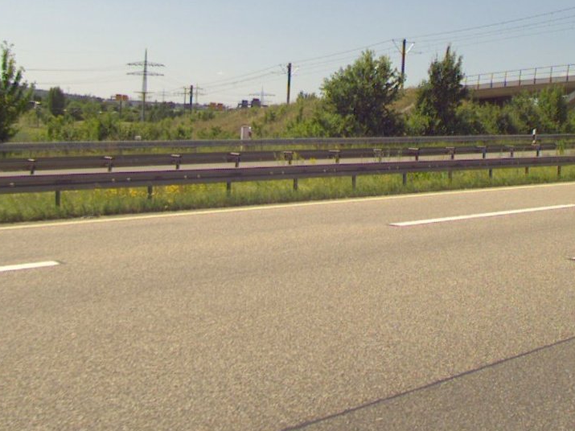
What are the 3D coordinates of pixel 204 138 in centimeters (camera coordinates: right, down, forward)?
(-386, -345, 3700)

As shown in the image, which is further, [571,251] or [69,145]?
[69,145]

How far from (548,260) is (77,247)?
588 cm

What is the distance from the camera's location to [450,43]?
5358 cm

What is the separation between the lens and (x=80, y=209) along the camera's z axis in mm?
14674

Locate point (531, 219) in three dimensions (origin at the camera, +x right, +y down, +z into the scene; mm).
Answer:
(4109, 58, 13632)

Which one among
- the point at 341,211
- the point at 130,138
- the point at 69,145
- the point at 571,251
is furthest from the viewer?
the point at 130,138

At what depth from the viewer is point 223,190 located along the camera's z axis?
693 inches

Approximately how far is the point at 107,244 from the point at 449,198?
9.73 metres

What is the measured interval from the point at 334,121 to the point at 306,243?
35.1 m

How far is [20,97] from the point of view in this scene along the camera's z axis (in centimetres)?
3366

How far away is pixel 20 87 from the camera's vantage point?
33.8 m

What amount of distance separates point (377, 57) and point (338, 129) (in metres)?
5.65

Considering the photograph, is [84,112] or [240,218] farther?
[84,112]

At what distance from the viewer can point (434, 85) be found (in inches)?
2078

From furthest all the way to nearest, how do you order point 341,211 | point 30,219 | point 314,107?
1. point 314,107
2. point 341,211
3. point 30,219

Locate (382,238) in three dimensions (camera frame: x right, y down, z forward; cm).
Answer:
(135, 30, 1142)

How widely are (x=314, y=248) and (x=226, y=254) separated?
1.20 metres

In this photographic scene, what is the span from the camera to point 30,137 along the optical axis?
1385 inches

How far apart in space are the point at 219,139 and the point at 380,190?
18835mm

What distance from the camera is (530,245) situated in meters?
10.7

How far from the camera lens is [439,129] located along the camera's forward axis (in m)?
51.6

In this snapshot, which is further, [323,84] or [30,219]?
[323,84]
